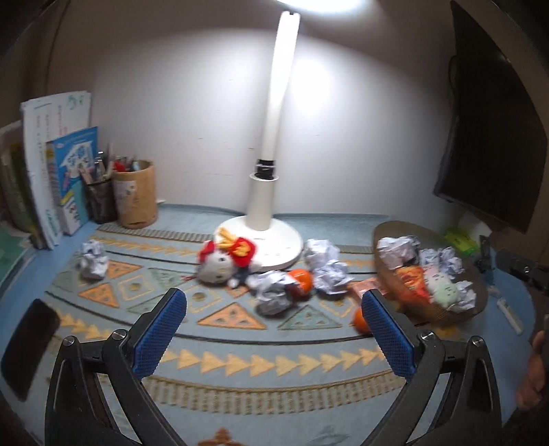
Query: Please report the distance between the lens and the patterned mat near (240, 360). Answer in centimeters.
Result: Relative to the camera, the patterned mat near (240, 360) sits at a depth of 19.9 centimetres.
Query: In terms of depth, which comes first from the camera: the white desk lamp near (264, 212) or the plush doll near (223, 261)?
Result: Between the white desk lamp near (264, 212) and the plush doll near (223, 261), the one more in the foreground is the plush doll.
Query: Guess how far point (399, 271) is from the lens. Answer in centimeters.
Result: Point (399, 271) sits 31.0 centimetres from the camera.
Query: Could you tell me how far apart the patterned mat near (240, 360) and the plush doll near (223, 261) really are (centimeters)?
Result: From the patterned mat near (240, 360) to the plush doll near (223, 261) it is 13.0 centimetres.
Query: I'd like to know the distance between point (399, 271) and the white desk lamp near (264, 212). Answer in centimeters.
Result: The white desk lamp near (264, 212) lies at a distance from point (399, 271) of about 26.5 centimetres.
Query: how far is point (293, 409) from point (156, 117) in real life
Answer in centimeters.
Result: A straight line from point (156, 117) to point (293, 409) would be 52.4 centimetres long.
